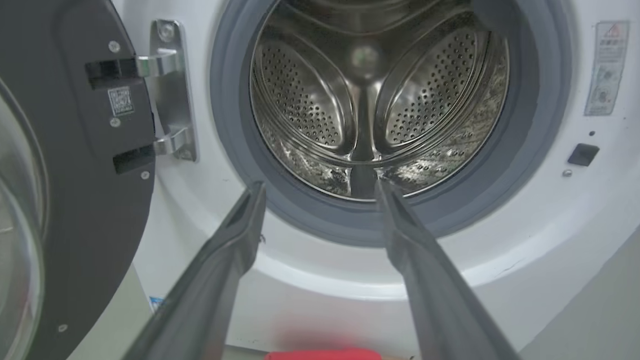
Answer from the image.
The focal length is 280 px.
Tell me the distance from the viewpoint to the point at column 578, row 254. Roughly 30.6cm.
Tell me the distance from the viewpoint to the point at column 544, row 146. Roughly 26.3cm.
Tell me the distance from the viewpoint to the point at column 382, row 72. Roughly 60.6cm.
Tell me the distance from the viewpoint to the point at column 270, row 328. Roughly 46.1cm.
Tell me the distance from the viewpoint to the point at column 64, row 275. Roughly 23.0cm.
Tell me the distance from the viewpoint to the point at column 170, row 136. Roughly 27.9cm.
